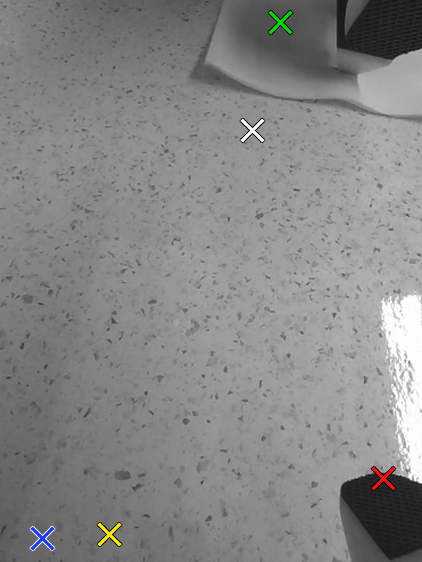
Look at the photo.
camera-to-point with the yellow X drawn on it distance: 14.8 cm
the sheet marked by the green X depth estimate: 33.5 cm
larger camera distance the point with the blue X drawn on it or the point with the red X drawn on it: the point with the blue X drawn on it
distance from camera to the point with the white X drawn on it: 26.4 cm
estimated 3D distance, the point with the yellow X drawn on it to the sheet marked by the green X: 35.1 cm
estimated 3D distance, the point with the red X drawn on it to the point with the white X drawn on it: 21.5 cm
